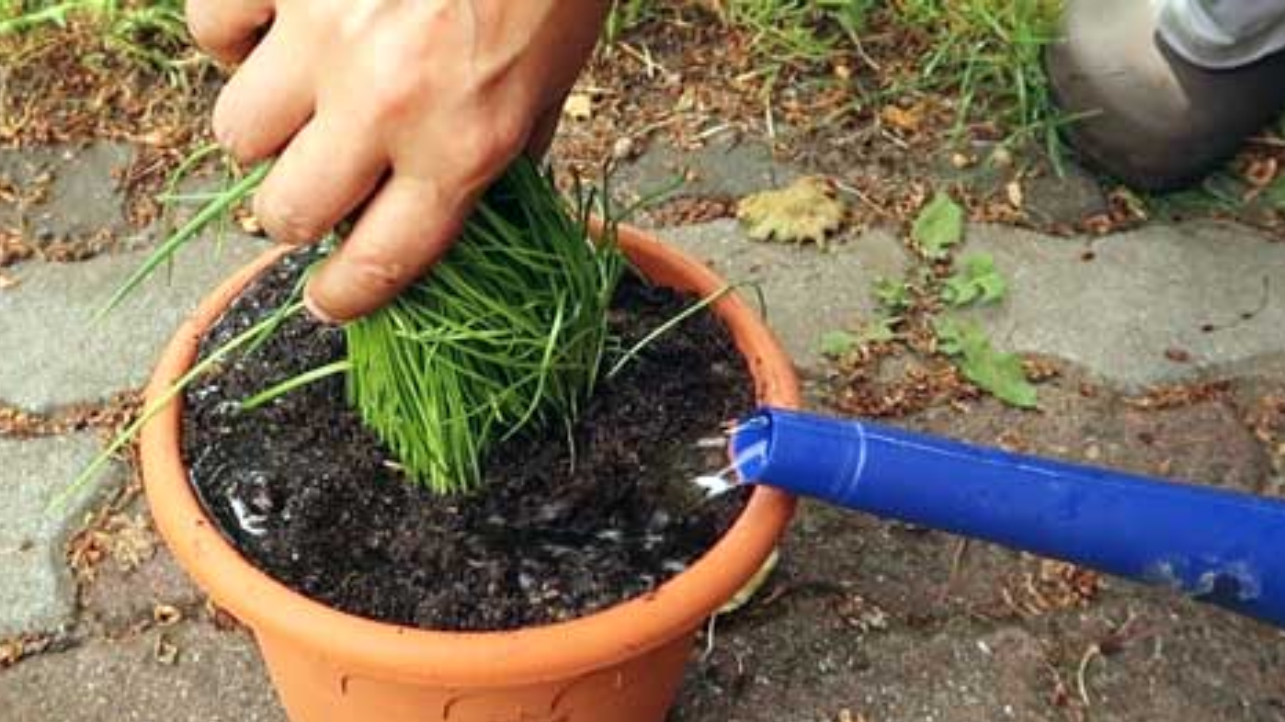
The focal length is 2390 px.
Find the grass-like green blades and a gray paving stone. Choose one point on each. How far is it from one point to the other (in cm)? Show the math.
Grass-like green blades: pixel (453, 332), depth: about 67.3 cm
Gray paving stone: pixel (53, 329), depth: about 94.3 cm
Difference across the image: about 16.8 cm
Depth difference = 94.3 - 67.3 = 27.0 cm
Total distance = sqrt(difference across the image^2 + depth difference^2) = sqrt(16.8^2 + 27.0^2) = 31.8 cm
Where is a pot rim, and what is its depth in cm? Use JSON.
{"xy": [464, 646], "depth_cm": 66.0}
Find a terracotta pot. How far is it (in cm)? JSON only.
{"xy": [472, 687], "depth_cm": 66.9}
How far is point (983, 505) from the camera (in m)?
0.681
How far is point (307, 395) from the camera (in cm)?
74.6
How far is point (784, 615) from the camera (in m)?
0.842
